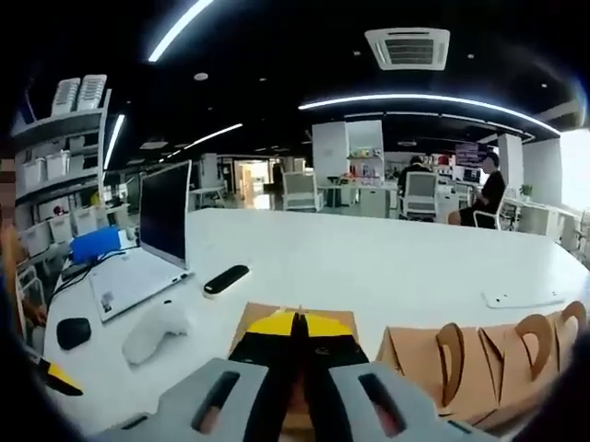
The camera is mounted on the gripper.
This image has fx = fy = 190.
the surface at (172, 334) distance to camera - 0.7 feet
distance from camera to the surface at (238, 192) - 16.0 feet
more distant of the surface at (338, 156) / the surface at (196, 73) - the surface at (338, 156)
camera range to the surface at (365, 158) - 11.2 feet
